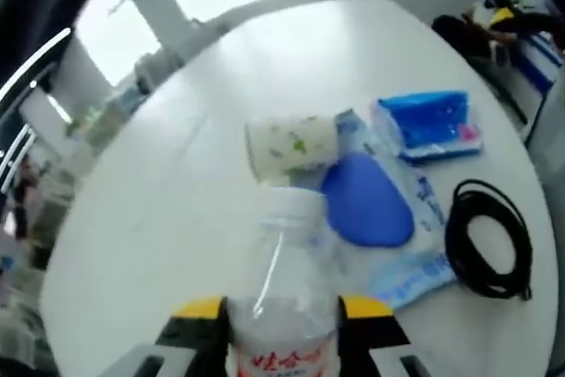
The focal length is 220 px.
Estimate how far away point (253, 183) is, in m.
0.262
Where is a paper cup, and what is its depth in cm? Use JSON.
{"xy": [284, 145], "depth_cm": 18.4}
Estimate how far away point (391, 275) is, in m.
0.150
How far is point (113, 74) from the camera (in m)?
2.588
